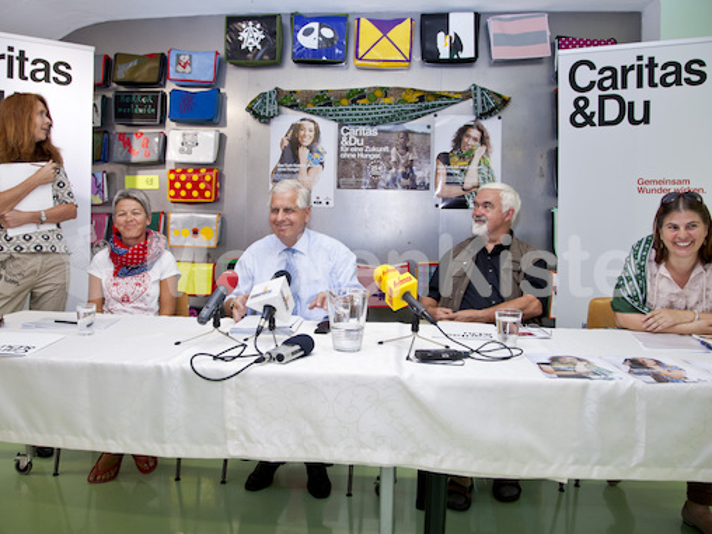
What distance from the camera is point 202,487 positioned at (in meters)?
2.04

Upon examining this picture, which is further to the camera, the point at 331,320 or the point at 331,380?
the point at 331,320

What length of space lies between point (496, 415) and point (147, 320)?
1343 millimetres

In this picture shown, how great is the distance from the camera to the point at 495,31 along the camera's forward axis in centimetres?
334

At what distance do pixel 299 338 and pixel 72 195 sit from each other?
2.20 m

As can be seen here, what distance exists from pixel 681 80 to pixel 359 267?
2.25 m

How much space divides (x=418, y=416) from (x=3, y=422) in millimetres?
1110

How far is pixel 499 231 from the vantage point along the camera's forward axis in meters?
2.69

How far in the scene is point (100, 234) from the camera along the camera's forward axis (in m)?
3.60

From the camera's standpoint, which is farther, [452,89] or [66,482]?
[452,89]

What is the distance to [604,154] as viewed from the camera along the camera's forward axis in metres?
2.96

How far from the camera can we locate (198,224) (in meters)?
3.55

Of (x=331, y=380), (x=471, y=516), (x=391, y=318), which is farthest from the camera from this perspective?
(x=391, y=318)

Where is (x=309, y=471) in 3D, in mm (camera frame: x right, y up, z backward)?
(-200, -867, -2032)

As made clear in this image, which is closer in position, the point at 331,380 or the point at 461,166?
the point at 331,380

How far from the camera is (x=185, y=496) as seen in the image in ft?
6.43

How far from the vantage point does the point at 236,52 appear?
3456mm

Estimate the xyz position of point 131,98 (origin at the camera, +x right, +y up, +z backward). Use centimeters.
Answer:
(-168, 125, -356)

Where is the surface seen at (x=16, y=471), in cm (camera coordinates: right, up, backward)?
(-154, -93, -214)

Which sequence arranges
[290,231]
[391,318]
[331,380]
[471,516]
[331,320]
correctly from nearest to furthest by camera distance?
[331,380]
[331,320]
[471,516]
[290,231]
[391,318]

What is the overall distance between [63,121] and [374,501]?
108 inches

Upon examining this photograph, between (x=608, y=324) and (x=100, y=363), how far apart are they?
222cm

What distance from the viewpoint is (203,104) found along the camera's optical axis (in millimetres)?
3479
